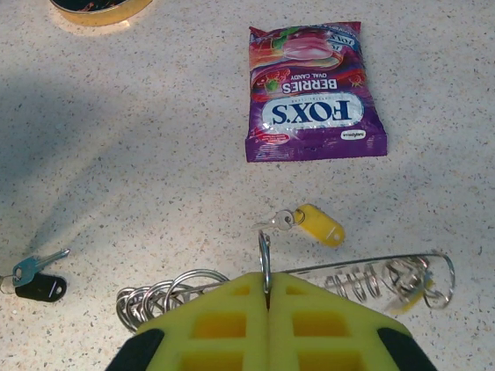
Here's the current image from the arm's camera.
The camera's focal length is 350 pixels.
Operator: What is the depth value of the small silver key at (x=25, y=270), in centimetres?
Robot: 31.8 centimetres
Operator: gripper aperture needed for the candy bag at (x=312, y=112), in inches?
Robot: 4.6 inches
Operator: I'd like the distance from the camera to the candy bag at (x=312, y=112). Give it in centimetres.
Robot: 33.0 centimetres
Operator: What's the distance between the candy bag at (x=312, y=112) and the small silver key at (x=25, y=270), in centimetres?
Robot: 30.8 centimetres
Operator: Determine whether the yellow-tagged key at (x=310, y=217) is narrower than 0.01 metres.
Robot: No
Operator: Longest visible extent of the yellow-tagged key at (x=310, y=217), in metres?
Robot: 0.049 metres
